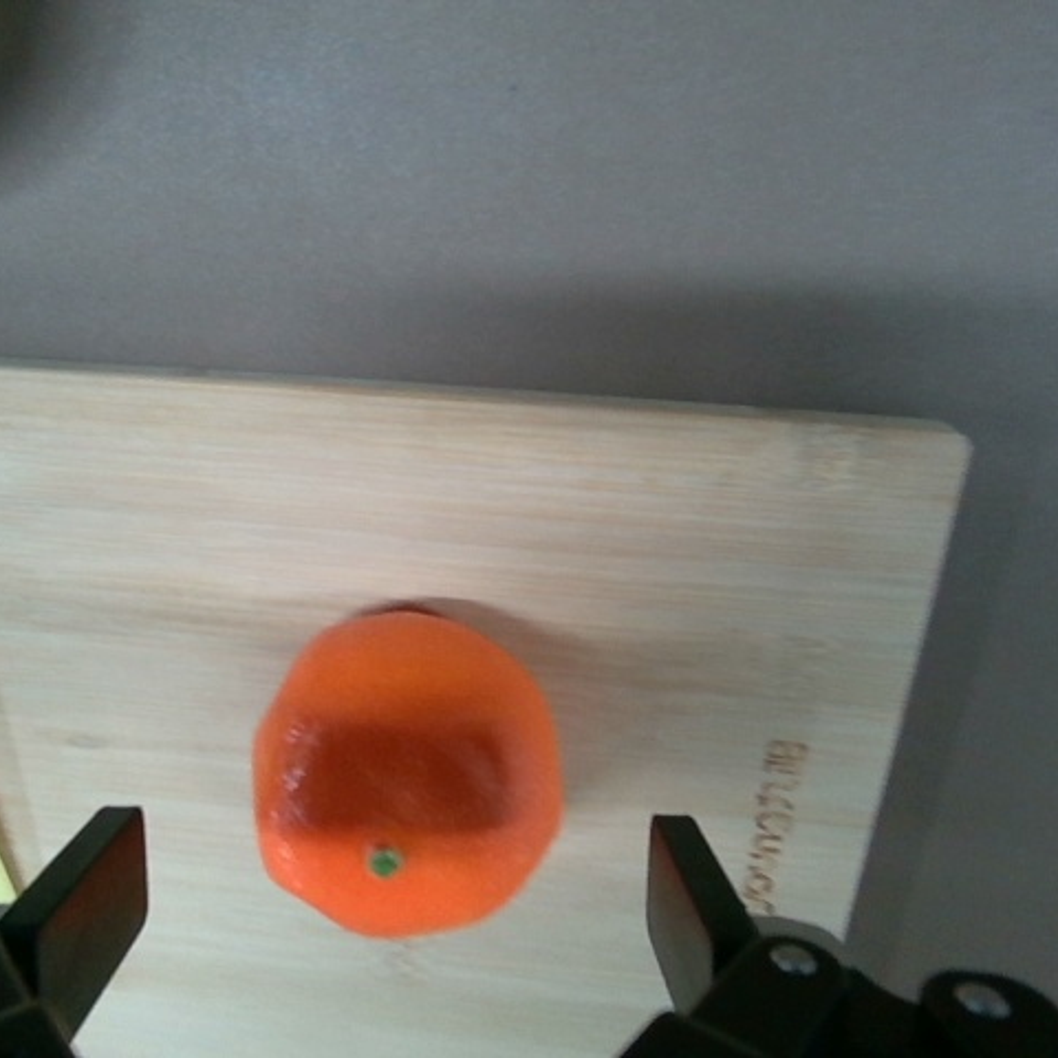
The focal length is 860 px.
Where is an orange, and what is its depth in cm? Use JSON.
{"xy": [408, 781], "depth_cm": 18.3}
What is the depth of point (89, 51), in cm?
19.9
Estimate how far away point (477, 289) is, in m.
0.21
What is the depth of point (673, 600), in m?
0.21
